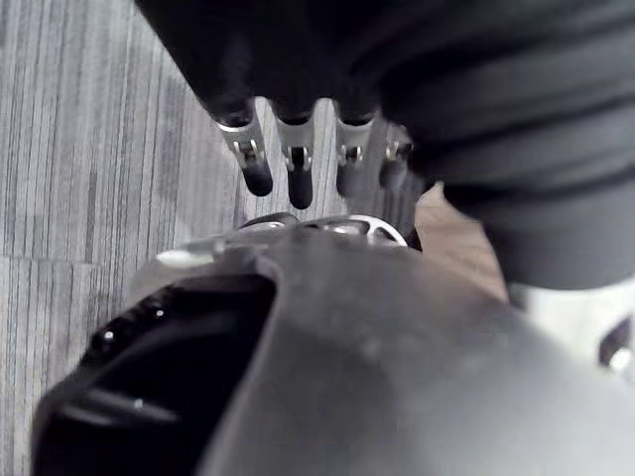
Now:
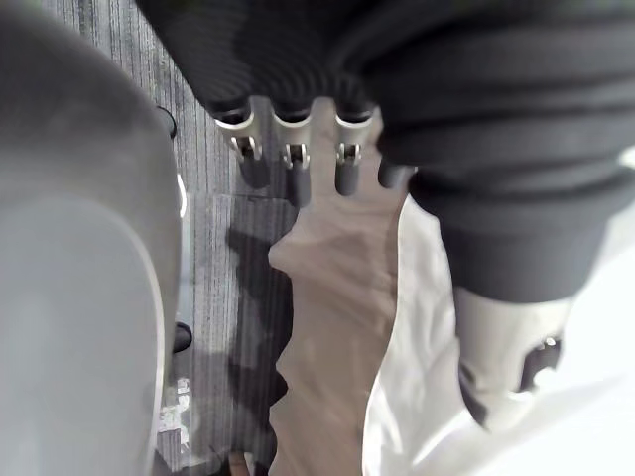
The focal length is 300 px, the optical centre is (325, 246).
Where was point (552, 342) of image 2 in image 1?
on the gripper
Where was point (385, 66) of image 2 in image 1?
on the gripper
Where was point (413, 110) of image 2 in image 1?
on the gripper
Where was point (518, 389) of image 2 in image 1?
on the gripper
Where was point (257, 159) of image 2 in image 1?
on the gripper
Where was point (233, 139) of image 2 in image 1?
on the gripper
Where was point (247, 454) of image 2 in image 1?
out of view
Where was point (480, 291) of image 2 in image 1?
on the gripper
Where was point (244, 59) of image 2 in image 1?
on the gripper
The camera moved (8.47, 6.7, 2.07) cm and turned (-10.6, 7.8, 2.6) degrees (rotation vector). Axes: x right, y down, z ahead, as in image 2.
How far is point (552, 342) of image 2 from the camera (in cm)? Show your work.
In image 1: it moves with the camera, so can't triangulate
Estimated depth ≈ 6.4 cm
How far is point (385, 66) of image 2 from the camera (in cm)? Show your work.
In image 1: it moves with the camera, so can't triangulate
Estimated depth ≈ 5.4 cm
